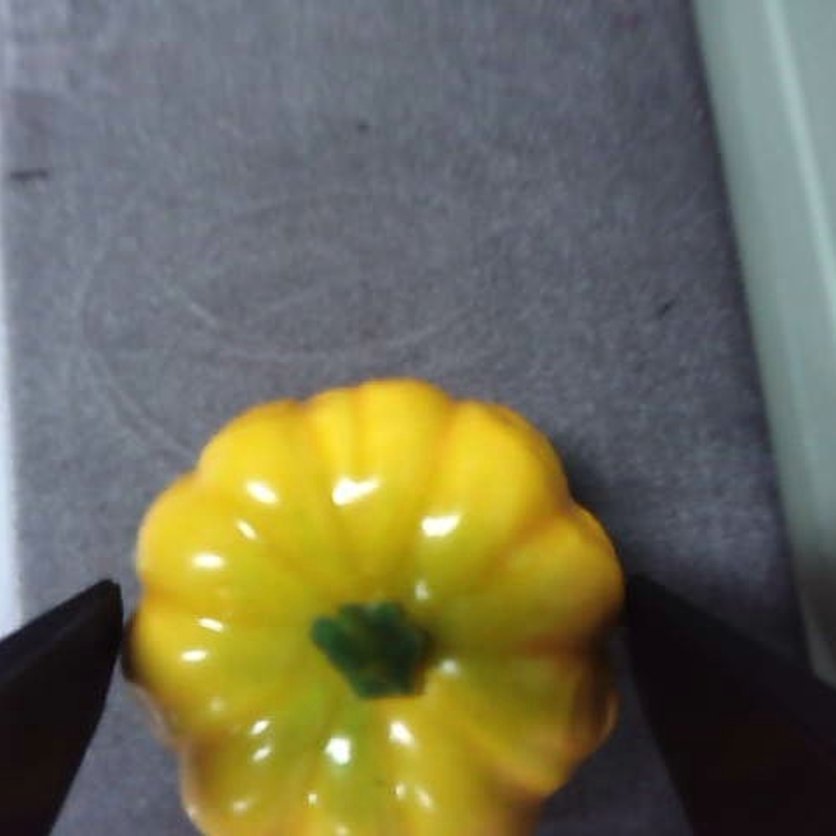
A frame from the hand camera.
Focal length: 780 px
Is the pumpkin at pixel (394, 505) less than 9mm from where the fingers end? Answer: No
